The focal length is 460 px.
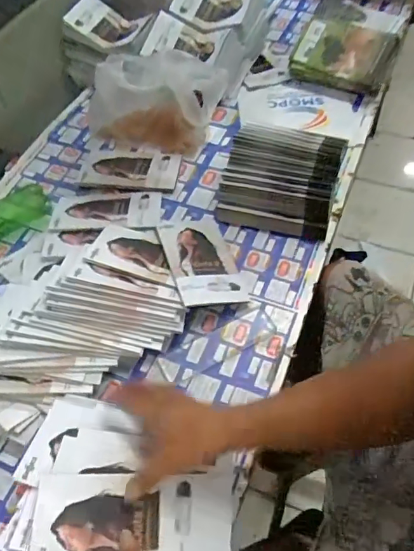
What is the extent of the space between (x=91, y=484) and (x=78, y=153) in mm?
623

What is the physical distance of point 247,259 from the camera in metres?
0.712

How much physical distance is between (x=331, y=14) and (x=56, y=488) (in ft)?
3.301

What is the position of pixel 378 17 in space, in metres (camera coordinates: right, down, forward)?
(0.354, -0.535, 0.950)

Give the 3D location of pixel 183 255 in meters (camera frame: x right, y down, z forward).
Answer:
(-0.036, -0.029, 0.687)

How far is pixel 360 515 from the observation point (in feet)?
1.580

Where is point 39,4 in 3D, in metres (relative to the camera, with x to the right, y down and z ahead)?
(-0.318, -0.517, 0.874)

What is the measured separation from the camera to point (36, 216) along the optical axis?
0.808 meters

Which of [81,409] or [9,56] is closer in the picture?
[81,409]

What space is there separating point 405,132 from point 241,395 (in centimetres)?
185.1

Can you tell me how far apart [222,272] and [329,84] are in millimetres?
521

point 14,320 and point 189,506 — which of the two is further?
point 14,320

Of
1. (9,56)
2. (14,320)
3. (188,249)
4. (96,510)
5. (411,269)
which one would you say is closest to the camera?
(96,510)

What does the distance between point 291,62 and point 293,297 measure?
543mm

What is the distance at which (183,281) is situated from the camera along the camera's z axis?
65.1 centimetres

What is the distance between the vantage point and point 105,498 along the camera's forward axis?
18.65 inches

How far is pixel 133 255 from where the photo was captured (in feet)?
2.238

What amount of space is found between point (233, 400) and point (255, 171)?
364 millimetres

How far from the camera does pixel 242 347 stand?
2.051ft

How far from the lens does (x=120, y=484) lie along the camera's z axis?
48.3 centimetres

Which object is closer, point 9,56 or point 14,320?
point 14,320

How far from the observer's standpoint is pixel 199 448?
462 millimetres

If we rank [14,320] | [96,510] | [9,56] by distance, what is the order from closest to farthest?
[96,510] → [14,320] → [9,56]
